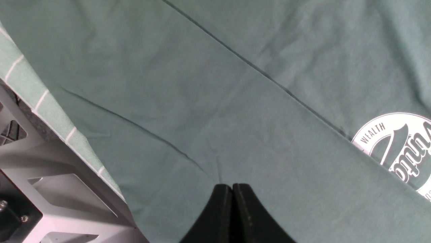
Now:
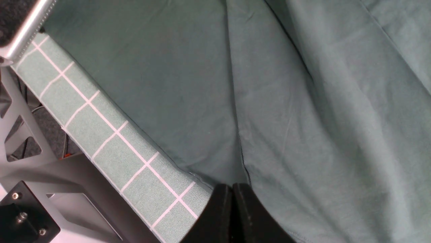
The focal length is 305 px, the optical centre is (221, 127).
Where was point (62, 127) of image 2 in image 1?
[32, 110]
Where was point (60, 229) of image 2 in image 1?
[43, 214]
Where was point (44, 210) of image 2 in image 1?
[24, 196]
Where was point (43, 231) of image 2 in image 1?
[25, 217]
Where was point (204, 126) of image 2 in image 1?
[179, 101]
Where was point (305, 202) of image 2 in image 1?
[288, 174]
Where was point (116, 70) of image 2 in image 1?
[81, 45]
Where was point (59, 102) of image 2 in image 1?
[25, 83]
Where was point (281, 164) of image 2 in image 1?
[262, 136]
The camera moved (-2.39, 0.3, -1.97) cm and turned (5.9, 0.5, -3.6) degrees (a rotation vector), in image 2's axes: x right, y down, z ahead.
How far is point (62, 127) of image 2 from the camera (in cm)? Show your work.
Same point in image 1: (32, 110)
Lens distortion: small
With the camera's turn undone = (32, 110) rotated by (-5.9, -0.5, 3.6) degrees = (29, 129)
Parallax in x = 29 − 62 = -33 px
Pixels from centre = 29 − 221 = -192 px
Depth = (focal length × move right − pixels from centre × move ahead) ÷ parallax = (305 × (-2.39) − (-192) × (-1.97)) ÷ (-33) = (-728.95 − 378.24) ÷ (-33) = -1107.19 ÷ (-33) = 33.6 cm
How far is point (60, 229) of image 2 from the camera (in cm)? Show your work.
Same point in image 1: (43, 214)
Lens distortion: small
With the camera's turn undone = (43, 214) rotated by (-5.9, -0.5, 3.6) degrees = (27, 238)
Parallax in x = 27 − 60 = -33 px
Pixels from centre = 27 − 221 = -194 px
Depth = (focal length × move right − pixels from centre × move ahead) ÷ parallax = (305 × (-2.39) − (-194) × (-1.97)) ÷ (-33) = (-728.95 − 382.18) ÷ (-33) = -1111.13 ÷ (-33) = 33.7 cm
